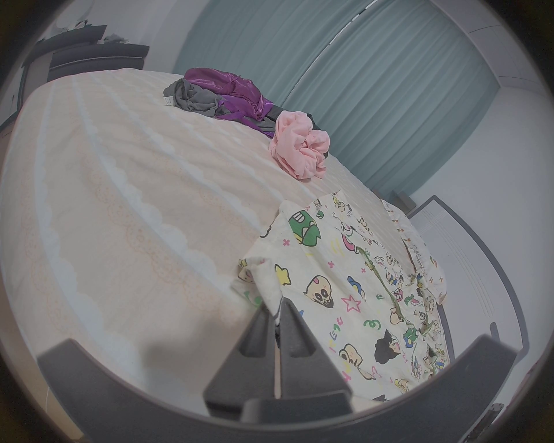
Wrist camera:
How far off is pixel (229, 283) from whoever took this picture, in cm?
10.3 cm
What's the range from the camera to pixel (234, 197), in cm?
16.6 cm
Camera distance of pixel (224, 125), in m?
0.299 m
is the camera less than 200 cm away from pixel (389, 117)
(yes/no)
Yes
